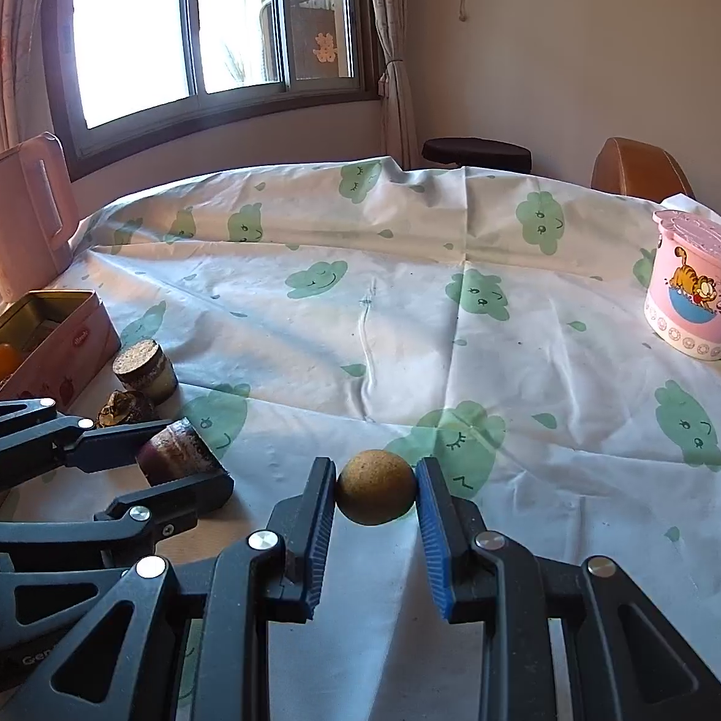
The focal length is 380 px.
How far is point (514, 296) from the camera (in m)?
0.256
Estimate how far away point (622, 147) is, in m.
0.891
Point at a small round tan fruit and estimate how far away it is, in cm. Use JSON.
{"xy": [375, 486], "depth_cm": 10.8}
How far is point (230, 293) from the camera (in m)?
0.280
